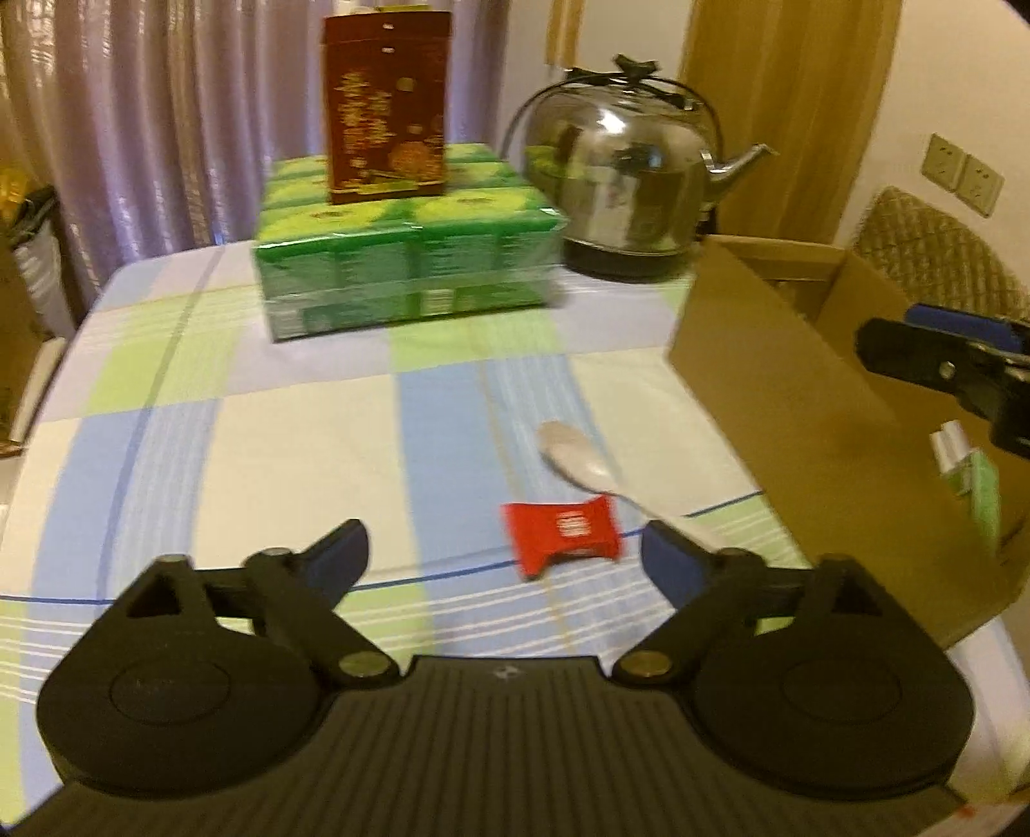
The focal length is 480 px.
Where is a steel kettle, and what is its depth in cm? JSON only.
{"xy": [624, 149], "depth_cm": 43.5}
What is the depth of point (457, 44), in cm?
100.9
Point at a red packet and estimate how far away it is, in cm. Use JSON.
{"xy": [577, 530], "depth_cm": 27.4}
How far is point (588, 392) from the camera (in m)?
0.38
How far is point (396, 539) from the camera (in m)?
0.28
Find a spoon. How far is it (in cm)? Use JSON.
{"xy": [563, 445], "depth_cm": 32.4}
